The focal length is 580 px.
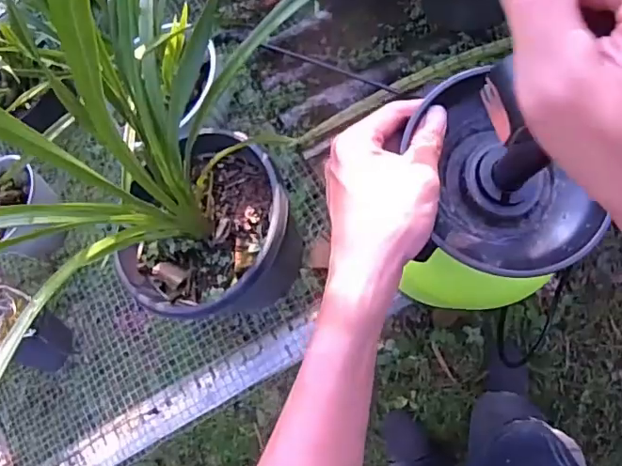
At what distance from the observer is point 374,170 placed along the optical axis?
0.348 m

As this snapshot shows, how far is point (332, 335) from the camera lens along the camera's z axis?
0.342 m

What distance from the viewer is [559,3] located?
0.136m

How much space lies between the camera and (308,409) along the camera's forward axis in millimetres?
343

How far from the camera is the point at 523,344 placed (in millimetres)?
1293

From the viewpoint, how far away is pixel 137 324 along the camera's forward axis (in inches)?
31.69

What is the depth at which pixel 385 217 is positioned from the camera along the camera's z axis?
0.337 meters

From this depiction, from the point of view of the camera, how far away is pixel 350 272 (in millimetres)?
341
